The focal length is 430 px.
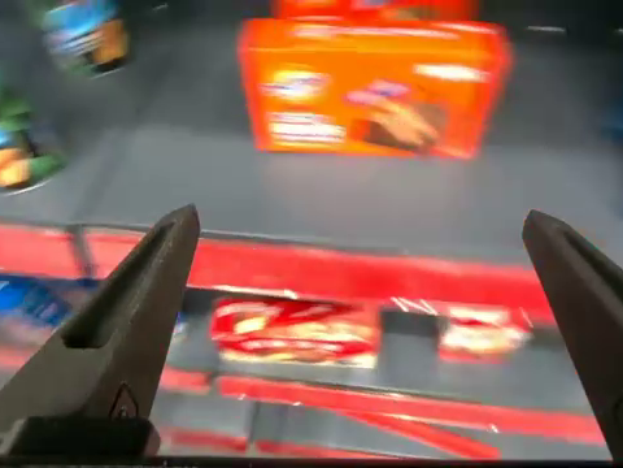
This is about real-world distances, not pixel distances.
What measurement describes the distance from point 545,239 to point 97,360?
0.349 feet

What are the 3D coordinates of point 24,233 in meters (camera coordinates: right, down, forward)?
(-0.224, 0.000, 0.340)

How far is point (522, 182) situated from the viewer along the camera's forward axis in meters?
0.34

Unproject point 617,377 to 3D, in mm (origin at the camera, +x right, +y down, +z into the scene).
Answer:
(60, 28, 79)

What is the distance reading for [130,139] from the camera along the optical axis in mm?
392

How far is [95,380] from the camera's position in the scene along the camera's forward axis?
7.1cm

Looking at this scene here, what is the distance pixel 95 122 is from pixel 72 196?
3.54 inches

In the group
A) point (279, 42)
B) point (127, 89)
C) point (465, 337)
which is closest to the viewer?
point (279, 42)

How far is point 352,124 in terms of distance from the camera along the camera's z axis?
0.34m

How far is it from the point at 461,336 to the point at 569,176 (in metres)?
0.32

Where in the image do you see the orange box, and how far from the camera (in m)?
(369,85), 0.306 m

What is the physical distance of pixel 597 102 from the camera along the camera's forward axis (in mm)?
386

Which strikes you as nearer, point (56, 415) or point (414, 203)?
point (56, 415)

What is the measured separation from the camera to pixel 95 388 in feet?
0.23

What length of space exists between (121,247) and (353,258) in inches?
7.04

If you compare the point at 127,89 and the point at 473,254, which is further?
the point at 127,89

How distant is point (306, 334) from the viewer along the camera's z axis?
0.59 meters

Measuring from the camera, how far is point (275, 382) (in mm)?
665
